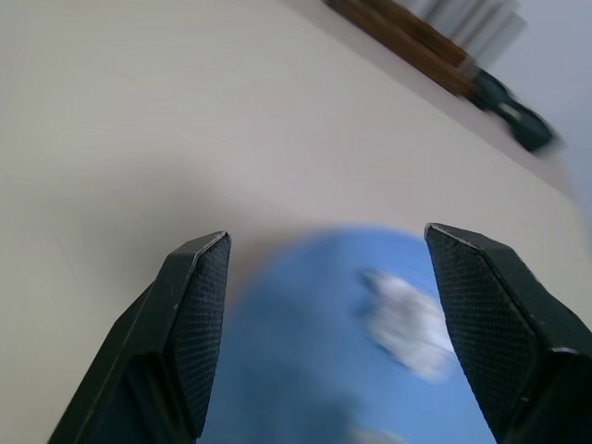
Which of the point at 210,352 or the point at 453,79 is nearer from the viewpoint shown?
the point at 210,352

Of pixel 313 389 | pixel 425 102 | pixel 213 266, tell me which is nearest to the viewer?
pixel 213 266

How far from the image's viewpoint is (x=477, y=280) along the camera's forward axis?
0.074 meters

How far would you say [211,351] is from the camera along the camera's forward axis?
0.079 meters

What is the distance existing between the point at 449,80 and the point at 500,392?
0.473 meters

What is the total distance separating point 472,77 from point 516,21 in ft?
0.365

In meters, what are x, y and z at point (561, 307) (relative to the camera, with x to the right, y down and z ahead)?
(0.046, 0.015, 0.062)

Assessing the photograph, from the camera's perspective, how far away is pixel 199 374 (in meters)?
0.071

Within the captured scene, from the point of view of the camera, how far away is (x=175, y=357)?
61 millimetres

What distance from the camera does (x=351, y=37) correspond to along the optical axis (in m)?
0.440

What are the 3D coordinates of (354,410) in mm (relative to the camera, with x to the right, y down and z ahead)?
(24, 74, 140)

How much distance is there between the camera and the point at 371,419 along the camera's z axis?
0.461 ft

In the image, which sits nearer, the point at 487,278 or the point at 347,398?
the point at 487,278

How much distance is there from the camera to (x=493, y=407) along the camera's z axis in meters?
0.069

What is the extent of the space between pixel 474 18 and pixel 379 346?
514mm

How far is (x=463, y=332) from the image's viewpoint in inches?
3.16

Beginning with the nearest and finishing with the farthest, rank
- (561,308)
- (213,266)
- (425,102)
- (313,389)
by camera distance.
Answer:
1. (561,308)
2. (213,266)
3. (313,389)
4. (425,102)

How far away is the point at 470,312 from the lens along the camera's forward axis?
77mm

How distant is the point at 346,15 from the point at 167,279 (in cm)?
47.0

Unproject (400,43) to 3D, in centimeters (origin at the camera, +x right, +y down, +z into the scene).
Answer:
(13.3, -21.6, 45.0)
